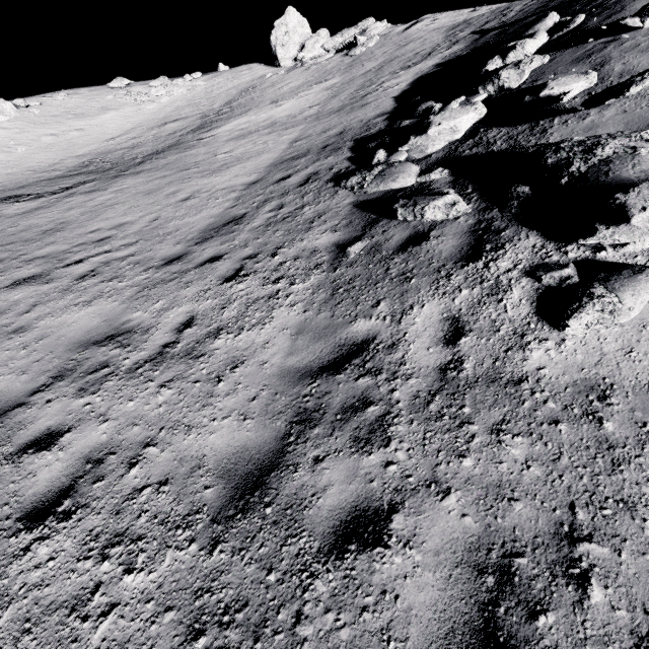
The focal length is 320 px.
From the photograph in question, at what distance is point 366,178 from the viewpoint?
24.3 ft

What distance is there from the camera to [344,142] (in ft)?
34.2

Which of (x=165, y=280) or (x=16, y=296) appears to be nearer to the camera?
(x=165, y=280)

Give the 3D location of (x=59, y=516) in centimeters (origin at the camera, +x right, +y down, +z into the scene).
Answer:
(-272, 197, 333)

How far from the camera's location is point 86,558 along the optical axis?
3000 mm

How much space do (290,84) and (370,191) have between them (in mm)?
17633

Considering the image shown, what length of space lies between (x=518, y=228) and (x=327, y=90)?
53.1ft

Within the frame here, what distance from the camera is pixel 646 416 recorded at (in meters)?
2.79

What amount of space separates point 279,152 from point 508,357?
1144 cm

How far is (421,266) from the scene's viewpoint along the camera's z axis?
15.6 ft

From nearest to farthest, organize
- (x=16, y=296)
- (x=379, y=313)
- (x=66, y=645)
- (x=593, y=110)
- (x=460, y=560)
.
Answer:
(x=460, y=560)
(x=66, y=645)
(x=379, y=313)
(x=593, y=110)
(x=16, y=296)

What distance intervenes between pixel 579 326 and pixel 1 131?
109 ft

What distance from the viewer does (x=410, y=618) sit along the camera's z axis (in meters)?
2.22

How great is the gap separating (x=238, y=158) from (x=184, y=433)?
11743 millimetres

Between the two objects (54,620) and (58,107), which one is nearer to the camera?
(54,620)

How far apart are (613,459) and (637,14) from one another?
1020 cm

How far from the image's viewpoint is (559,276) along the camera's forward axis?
3766 millimetres

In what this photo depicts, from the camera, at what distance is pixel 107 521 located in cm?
322

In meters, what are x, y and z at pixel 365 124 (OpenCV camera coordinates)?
(1.43, -6.95, 11.27)

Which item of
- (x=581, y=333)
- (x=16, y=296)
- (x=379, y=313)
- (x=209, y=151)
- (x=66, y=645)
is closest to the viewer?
(x=66, y=645)

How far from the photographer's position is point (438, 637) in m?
2.12

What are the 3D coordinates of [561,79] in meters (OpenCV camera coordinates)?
(4.75, -4.91, 6.51)

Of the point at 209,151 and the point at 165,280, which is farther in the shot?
the point at 209,151
